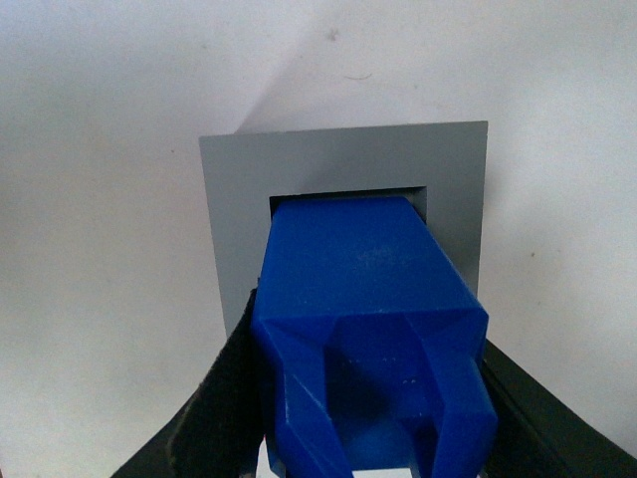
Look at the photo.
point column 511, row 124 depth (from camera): 22 cm
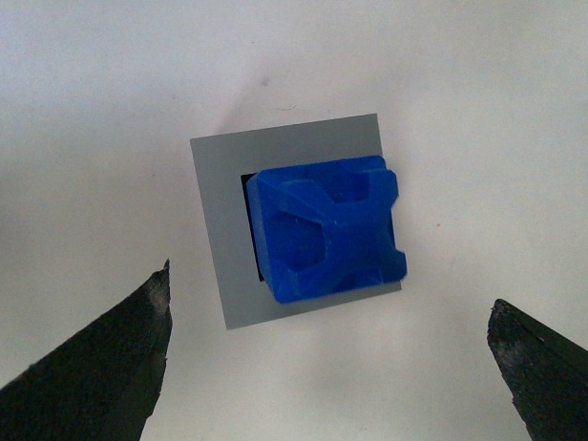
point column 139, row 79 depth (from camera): 24 cm
